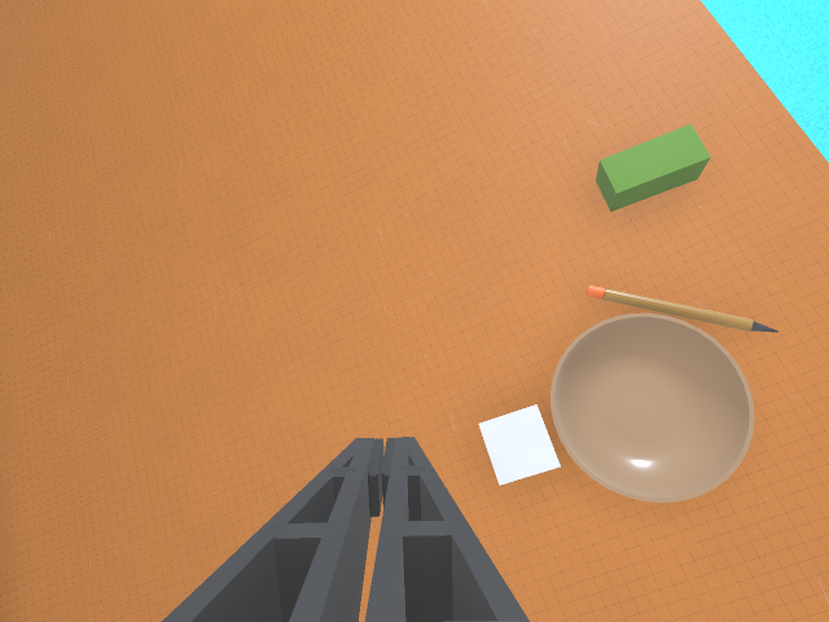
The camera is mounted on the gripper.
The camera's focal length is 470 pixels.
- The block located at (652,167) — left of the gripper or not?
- no
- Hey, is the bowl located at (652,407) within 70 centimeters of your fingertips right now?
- yes
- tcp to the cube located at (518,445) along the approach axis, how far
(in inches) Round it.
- 9 inches
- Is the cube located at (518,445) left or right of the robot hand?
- right
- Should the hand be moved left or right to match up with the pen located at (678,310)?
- right
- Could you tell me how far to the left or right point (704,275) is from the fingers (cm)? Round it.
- right by 24 centimeters
